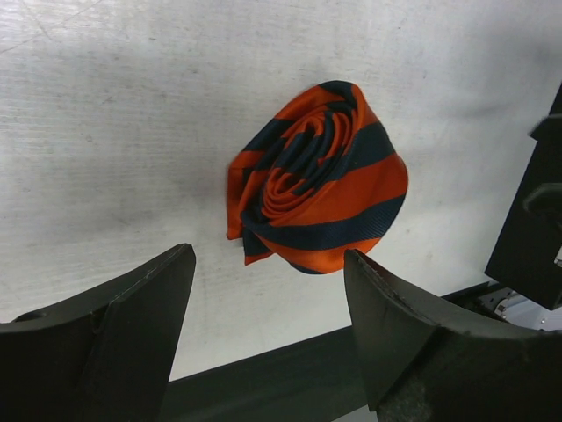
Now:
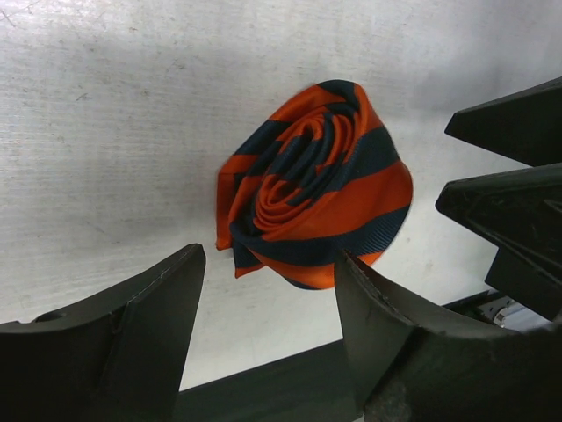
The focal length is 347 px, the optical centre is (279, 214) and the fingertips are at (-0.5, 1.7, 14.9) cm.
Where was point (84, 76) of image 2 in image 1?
[109, 82]
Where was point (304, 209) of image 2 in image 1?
[307, 198]
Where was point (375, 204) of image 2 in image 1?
[372, 193]
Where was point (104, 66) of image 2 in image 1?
[127, 72]
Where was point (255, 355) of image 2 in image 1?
[264, 341]
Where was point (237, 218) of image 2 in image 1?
[246, 208]
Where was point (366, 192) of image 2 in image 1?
[364, 181]
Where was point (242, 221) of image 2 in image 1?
[251, 210]
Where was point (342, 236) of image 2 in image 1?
[342, 221]
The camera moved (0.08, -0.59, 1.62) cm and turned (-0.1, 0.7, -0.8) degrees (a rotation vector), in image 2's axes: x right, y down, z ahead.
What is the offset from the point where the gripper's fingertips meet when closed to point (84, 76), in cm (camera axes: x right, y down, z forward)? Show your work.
In image 1: (109, 82)
Lens distortion: small
With the camera's turn undone = (109, 82) rotated by (0.1, -0.7, 0.8) degrees = (105, 78)
Shift in x = 105 - 84 = 21 px
Pixels from centre = 105 - 279 = -174 px
Depth = (focal length * move right - pixels from centre * move ahead) / shift = (347 * 0.08 - (-174) * 1.62) / 21 = (27.76 - (-281.88)) / 21 = 309.64 / 21 = 14.7 cm
Right of the camera = (x - centre x) * depth / focal length = (84 - 279) * 14.7 / 347 = -8.3 cm
Down from the camera = (y - centre y) * depth / focal length = (76 - 214) * 14.7 / 347 = -5.8 cm
From the fingertips = (right, down, depth) - fingertips = (-8.3, -5.8, 14.7) - (-0.5, 1.7, 14.9) = (-7.8, -7.5, -0.2) cm
Would the fingertips close on that exact spot? no
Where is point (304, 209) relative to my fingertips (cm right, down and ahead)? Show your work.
In image 1: (307, 198)
Lens distortion: small, but the shift is too small to rely on once the turn is undone
Depth by eye ≈ 14.6 cm
Right of the camera = (x - centre x) * depth / focal length = (304 - 279) * 14.6 / 347 = 1.1 cm
Down from the camera = (y - centre y) * depth / focal length = (209 - 214) * 14.6 / 347 = -0.2 cm
From the fingertips = (right, down, depth) - fingertips = (1.1, -0.2, 14.6) - (-0.5, 1.7, 14.9) = (1.6, -1.9, -0.3) cm
Would the fingertips close on that exact spot? maybe
